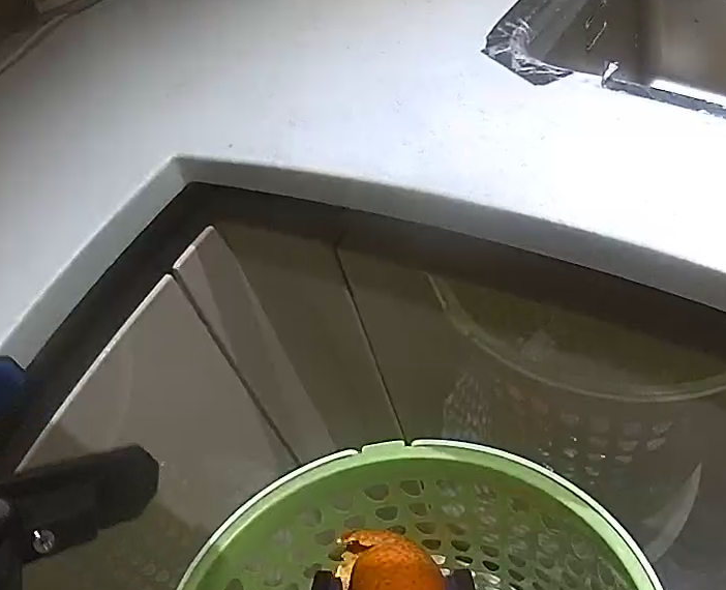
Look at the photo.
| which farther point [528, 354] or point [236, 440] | Point [236, 440] |
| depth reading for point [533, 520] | 12.7 inches |
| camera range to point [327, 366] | 16.4 inches |
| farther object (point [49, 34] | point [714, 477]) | Point [49, 34] |
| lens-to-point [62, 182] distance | 12.6 inches |
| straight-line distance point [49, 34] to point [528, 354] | 24.4 inches |
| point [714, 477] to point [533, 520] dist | 4.0 inches |
